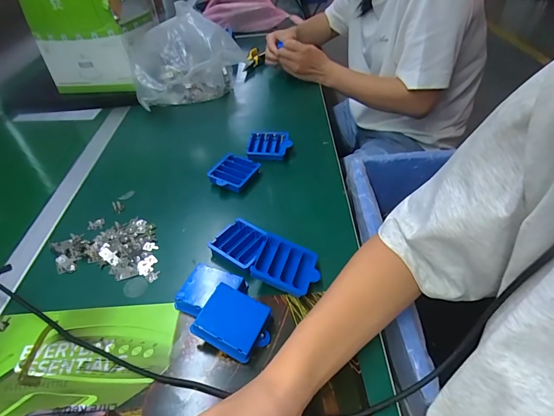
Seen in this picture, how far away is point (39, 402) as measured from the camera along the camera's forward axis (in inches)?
12.61

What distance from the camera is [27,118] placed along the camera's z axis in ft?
2.582

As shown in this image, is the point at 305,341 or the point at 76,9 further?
the point at 76,9

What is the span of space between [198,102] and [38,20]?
358 mm

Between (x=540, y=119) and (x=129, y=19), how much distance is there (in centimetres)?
80.5

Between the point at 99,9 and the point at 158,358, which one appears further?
the point at 99,9

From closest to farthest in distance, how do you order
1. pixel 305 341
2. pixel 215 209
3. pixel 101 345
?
pixel 305 341 → pixel 101 345 → pixel 215 209

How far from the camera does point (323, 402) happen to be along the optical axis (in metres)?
0.322

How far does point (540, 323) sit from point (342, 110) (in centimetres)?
96.0

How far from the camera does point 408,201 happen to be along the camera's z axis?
0.412 metres

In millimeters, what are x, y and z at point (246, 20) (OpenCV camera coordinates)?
(-102, -609, 1168)

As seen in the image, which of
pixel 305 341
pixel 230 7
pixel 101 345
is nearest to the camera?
pixel 305 341

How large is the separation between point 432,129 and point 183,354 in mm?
826

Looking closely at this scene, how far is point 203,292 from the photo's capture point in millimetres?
400

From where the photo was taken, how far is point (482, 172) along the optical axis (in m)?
0.288

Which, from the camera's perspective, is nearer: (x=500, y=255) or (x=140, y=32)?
(x=500, y=255)

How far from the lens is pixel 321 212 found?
1.730 feet

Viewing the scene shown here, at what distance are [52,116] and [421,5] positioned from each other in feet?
2.677

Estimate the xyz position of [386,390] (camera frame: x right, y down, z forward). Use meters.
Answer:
(0.104, 0.176, 0.332)

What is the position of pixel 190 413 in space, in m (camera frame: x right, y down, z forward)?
(-0.082, 0.195, 0.313)

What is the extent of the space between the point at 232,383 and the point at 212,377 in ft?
0.070

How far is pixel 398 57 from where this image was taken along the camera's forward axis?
786mm

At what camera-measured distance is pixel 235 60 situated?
747mm
